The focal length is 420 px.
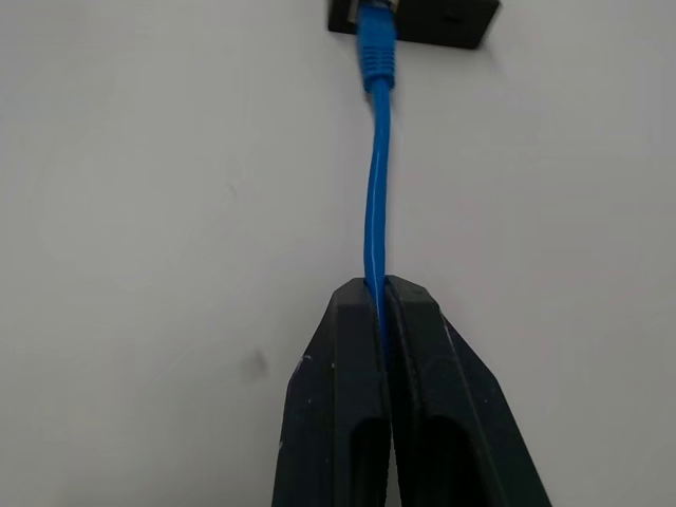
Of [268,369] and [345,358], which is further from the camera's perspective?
[268,369]

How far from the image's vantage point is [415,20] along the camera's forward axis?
0.477 ft

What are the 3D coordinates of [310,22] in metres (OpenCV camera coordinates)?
(-0.008, -0.082, 0.148)

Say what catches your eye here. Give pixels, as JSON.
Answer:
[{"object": "small black box", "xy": [413, 14]}]

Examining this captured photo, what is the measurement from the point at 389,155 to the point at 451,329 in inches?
2.69

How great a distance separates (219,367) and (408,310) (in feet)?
0.157

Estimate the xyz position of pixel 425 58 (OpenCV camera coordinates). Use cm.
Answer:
(3.4, -7.1, 15.0)

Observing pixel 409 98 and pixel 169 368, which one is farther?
pixel 409 98

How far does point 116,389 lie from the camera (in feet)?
0.300

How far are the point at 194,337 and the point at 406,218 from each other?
0.211ft

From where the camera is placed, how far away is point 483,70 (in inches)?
6.06

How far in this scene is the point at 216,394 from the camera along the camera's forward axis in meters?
0.094

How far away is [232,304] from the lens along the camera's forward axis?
0.337ft

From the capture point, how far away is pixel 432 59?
151 millimetres

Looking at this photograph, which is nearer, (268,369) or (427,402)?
(427,402)

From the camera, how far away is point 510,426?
0.199 feet

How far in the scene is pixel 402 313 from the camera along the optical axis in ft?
0.247

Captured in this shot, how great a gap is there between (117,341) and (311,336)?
4.5cm
